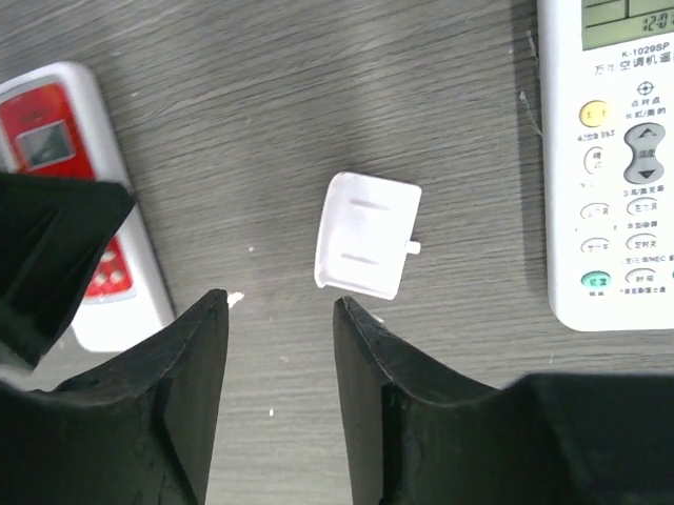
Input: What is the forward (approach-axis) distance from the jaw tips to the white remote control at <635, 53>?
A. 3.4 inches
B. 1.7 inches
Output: B. 1.7 inches
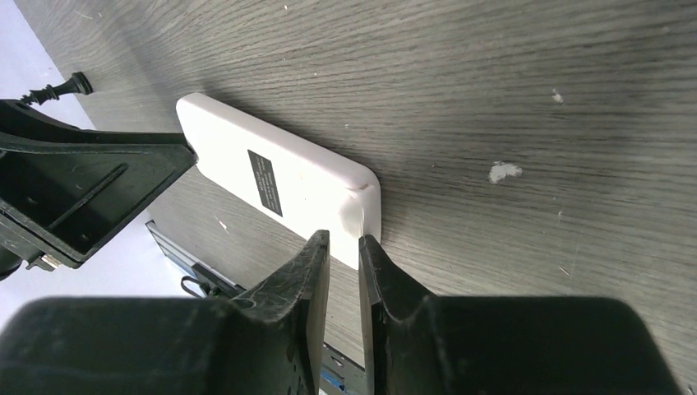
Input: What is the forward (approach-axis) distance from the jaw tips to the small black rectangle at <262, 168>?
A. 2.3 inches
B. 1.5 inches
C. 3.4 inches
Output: B. 1.5 inches
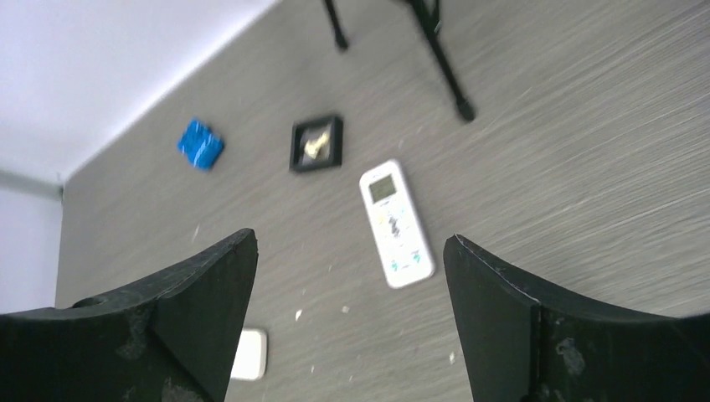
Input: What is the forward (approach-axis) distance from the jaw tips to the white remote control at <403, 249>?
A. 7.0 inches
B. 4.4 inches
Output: B. 4.4 inches
